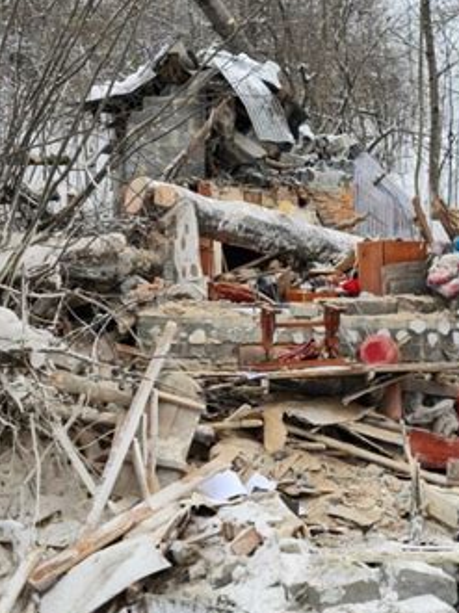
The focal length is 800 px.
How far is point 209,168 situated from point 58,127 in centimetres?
551

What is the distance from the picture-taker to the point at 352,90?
18871 mm

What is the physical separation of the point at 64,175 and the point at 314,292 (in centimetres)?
351

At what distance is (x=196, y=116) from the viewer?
1255 centimetres

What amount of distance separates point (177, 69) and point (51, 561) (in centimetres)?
986

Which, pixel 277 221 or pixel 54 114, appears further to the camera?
pixel 277 221

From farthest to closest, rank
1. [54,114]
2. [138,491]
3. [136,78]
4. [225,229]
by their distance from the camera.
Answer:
[136,78] → [225,229] → [54,114] → [138,491]

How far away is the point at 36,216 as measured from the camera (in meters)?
6.06

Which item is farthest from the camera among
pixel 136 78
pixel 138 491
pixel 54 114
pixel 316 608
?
pixel 136 78

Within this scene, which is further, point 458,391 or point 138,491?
point 458,391

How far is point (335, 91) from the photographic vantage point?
63.8ft

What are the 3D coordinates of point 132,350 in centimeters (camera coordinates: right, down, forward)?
(-78, 36, 660)

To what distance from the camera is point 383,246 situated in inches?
310

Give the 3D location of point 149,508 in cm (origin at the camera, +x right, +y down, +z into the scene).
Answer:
(-46, 119, 476)

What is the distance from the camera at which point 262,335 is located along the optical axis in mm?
6647

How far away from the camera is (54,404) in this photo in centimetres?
519

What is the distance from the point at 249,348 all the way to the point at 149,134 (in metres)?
7.01

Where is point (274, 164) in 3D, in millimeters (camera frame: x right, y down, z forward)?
(755, -2383, 13339)

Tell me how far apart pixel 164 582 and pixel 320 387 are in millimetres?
2671

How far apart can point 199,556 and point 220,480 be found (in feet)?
2.72

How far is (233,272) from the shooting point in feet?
31.5

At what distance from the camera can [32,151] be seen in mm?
6608

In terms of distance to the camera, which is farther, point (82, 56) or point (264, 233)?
point (264, 233)
